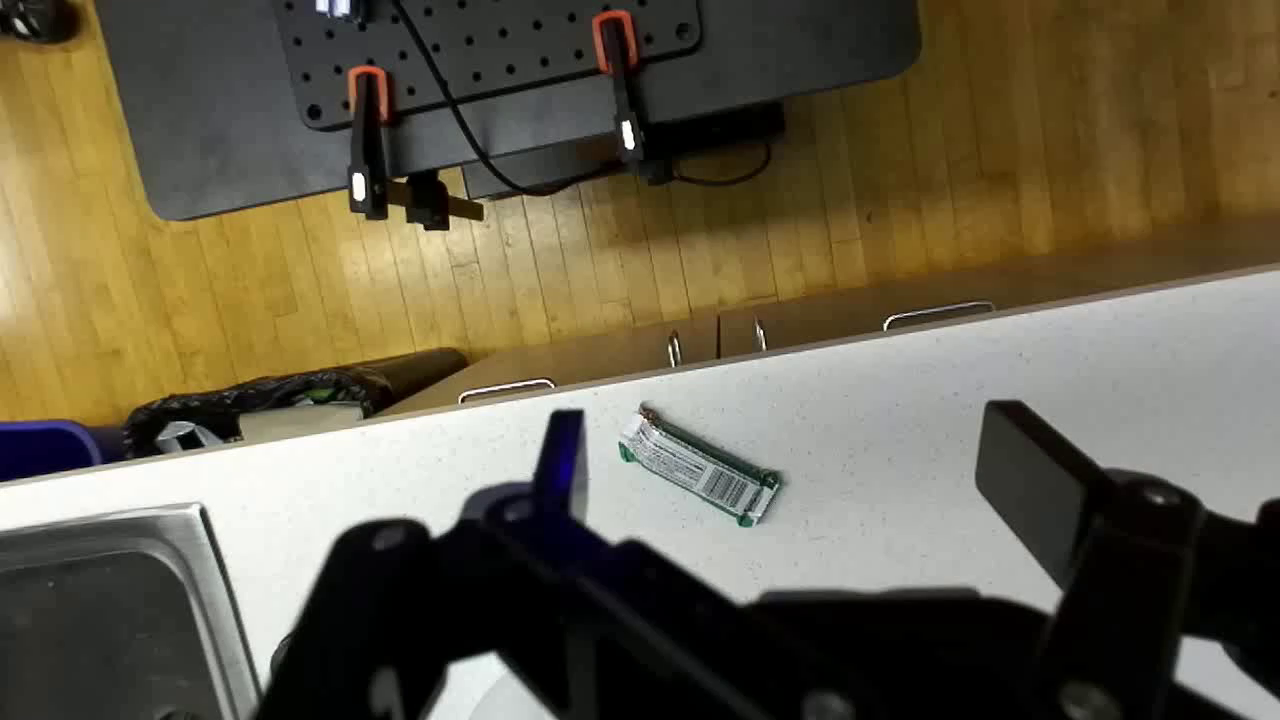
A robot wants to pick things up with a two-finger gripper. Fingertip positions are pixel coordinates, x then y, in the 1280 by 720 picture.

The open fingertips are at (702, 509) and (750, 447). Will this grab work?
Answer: Yes

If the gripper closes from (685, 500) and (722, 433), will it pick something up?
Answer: Yes

